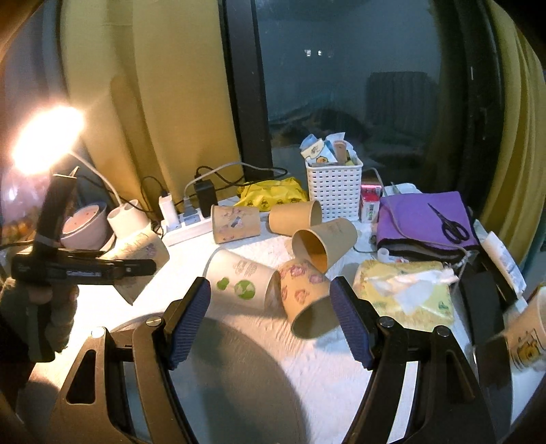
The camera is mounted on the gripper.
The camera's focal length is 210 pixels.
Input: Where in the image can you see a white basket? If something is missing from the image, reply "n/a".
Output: <334, 191>
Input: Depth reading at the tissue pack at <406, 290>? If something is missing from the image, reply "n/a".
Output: It's roughly 17.3 cm from the lens.
